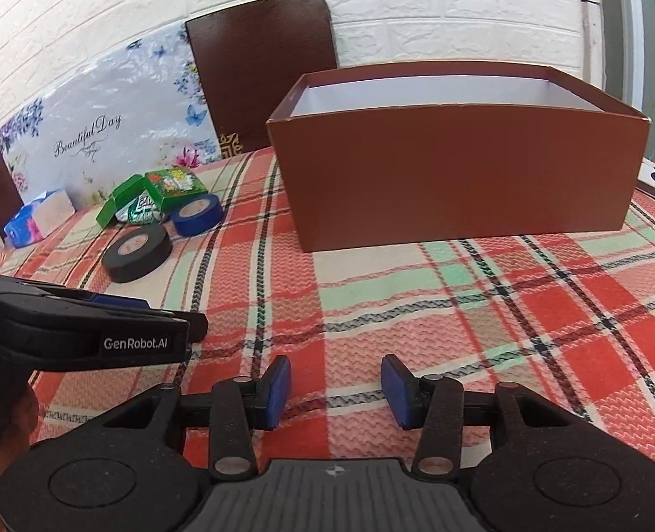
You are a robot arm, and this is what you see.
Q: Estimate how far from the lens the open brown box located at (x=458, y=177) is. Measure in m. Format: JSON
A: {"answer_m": 0.214}
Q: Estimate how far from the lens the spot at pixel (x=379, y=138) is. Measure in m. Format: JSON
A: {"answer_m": 0.201}
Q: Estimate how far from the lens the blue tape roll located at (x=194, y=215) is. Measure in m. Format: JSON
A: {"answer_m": 0.335}
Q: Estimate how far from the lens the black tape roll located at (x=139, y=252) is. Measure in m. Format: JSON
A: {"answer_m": 0.295}
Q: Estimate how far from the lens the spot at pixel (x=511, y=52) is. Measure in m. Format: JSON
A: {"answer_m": 0.453}
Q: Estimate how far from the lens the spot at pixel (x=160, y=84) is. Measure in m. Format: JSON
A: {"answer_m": 0.450}
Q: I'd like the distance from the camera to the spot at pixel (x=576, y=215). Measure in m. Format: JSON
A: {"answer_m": 0.222}
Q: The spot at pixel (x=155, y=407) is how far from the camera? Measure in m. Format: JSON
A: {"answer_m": 0.080}
